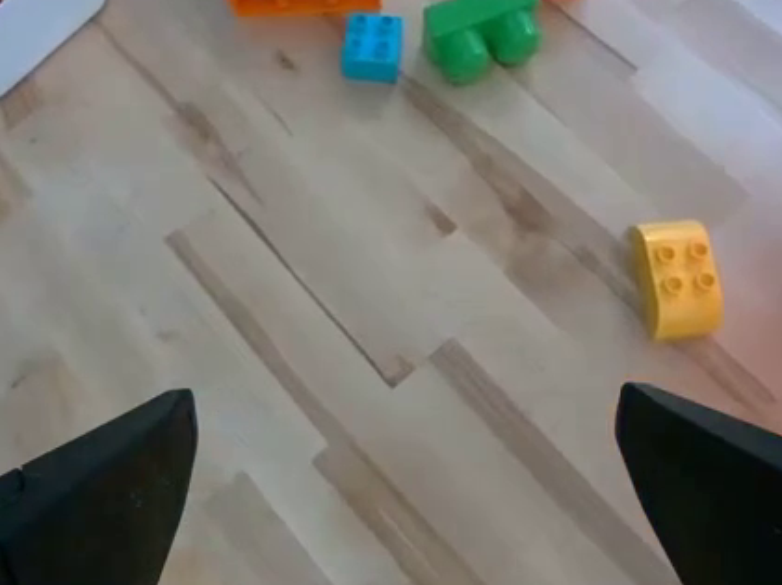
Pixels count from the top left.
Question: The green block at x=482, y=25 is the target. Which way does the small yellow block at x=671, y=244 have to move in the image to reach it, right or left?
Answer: Left.

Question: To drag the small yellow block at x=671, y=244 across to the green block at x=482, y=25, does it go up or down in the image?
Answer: Up.

